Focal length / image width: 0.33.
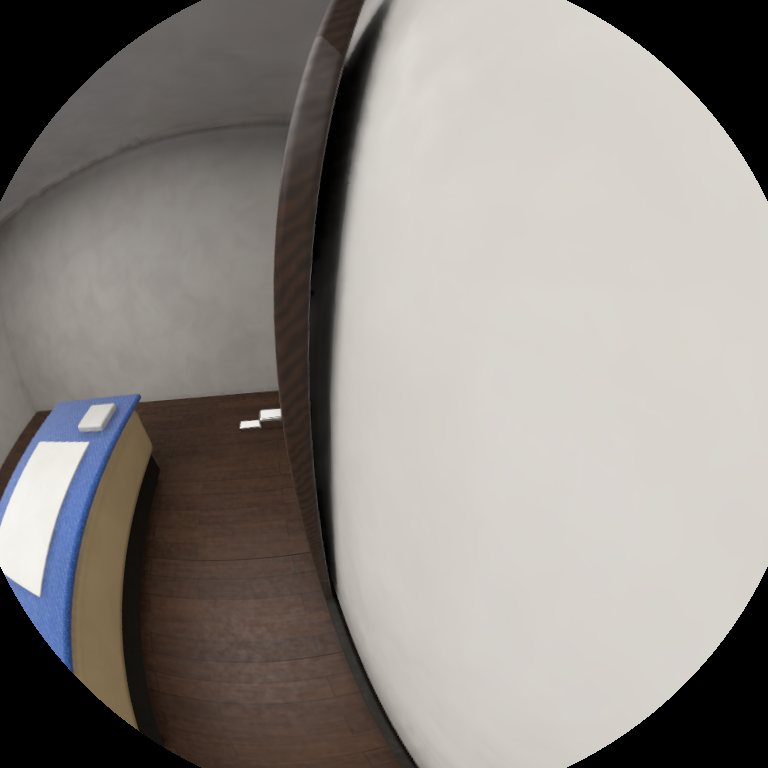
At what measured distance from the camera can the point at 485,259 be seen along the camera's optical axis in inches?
2.73

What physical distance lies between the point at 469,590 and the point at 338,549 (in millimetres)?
550

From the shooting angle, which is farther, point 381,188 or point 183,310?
point 183,310

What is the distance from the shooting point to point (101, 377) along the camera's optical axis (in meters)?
1.62

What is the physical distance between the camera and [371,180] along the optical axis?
14.9 cm

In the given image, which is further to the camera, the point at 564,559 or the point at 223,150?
the point at 223,150

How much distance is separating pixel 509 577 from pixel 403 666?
29.5 centimetres

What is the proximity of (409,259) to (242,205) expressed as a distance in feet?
7.78

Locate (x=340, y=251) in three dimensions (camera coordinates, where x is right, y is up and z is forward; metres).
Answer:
(-0.046, 0.141, 0.245)

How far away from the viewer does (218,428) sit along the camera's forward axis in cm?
199.9

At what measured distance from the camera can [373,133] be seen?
0.14 metres

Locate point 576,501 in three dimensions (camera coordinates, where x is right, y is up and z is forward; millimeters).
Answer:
(47, -29, 45)

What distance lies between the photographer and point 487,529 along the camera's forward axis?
0.249ft

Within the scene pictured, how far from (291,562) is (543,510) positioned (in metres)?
1.64

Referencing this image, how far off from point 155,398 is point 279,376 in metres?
3.03

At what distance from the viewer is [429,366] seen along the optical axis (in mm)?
107

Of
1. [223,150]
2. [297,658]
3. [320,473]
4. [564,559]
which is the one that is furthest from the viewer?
[223,150]

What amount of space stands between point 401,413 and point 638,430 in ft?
0.37

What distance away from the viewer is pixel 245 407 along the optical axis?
231.7 cm

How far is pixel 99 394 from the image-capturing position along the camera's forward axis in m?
1.68

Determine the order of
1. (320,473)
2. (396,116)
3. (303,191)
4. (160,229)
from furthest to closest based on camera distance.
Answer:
1. (160,229)
2. (320,473)
3. (303,191)
4. (396,116)

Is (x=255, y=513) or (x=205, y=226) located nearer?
(x=255, y=513)

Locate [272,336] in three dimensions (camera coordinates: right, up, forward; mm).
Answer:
(-1090, 464, 2315)
